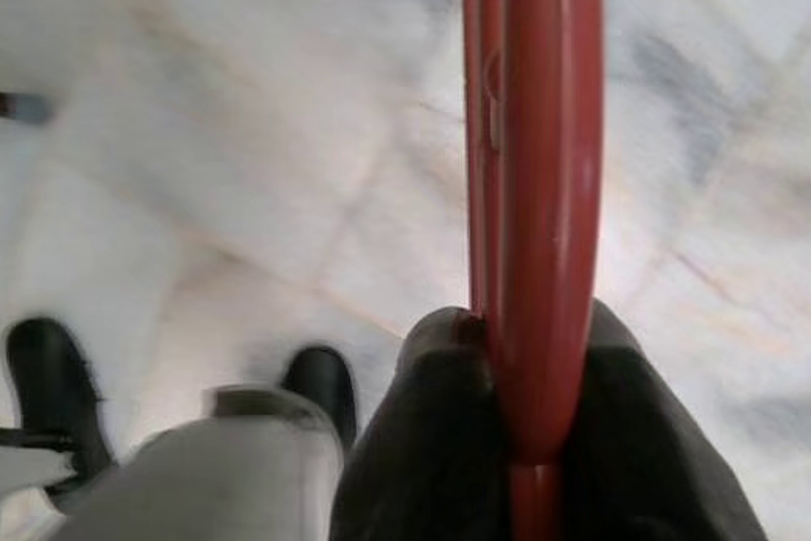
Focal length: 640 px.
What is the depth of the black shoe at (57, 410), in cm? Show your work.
Actual span ≈ 8.0 cm
Edges: (19, 425), (97, 396)
Apparent span = √((97 − 19)² + (425 − 396)²) = 83 px
Distance = focal length × actual span ÷ apparent span = 640 × 8.0 ÷ 83 = 61.7 cm
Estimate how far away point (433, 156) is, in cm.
61.1
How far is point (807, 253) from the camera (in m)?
0.647
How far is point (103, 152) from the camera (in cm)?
59.3
